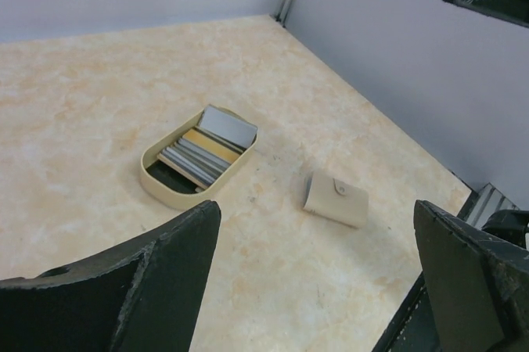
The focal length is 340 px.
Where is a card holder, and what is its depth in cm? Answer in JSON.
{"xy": [336, 199], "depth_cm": 55.1}
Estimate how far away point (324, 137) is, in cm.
68.7
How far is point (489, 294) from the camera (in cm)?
8.4
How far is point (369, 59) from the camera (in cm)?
88.4
